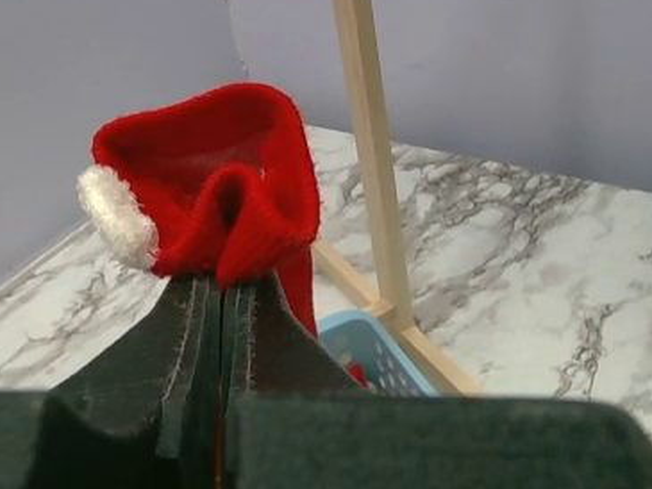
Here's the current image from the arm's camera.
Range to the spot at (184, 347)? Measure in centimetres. 9.3 cm
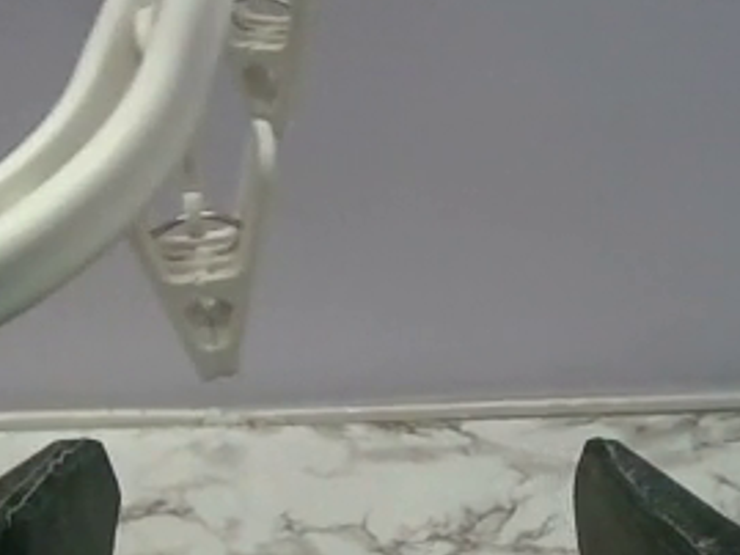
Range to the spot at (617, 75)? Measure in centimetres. 58.1 cm
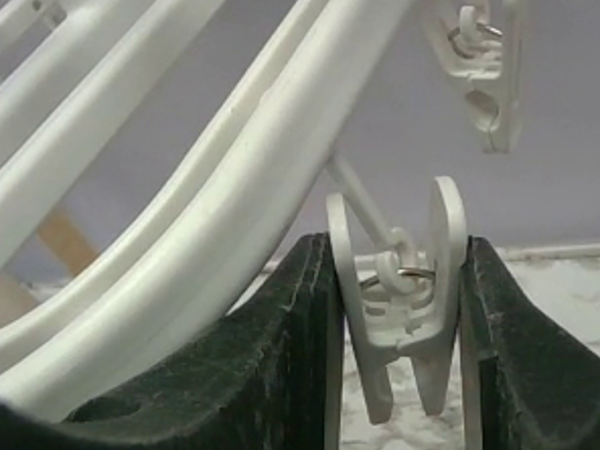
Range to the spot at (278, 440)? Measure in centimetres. 8.7 cm
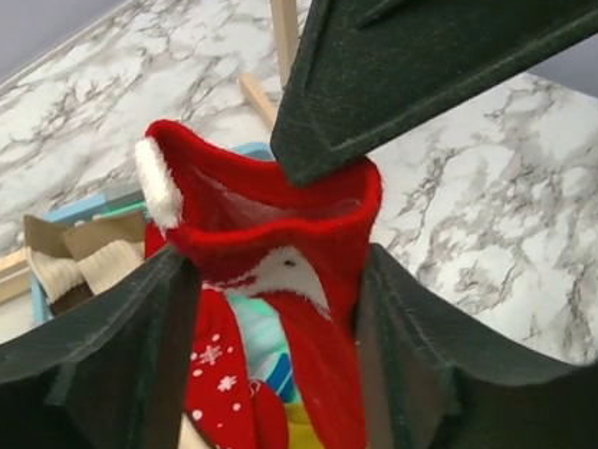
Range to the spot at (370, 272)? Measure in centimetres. 12.1 cm
